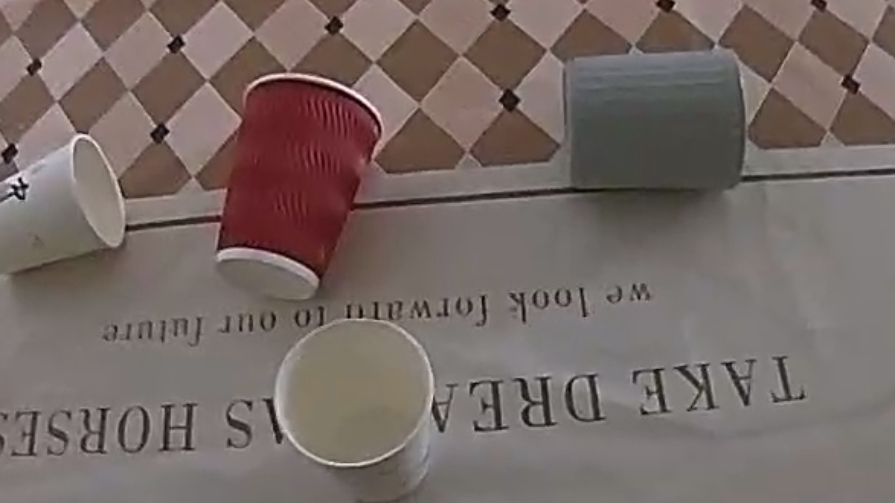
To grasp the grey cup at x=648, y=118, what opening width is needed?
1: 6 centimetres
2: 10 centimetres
2: 10 centimetres
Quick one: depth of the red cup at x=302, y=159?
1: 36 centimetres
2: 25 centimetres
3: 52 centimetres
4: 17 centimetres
3: 52 centimetres
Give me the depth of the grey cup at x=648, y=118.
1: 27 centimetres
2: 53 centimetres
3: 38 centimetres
2: 53 centimetres
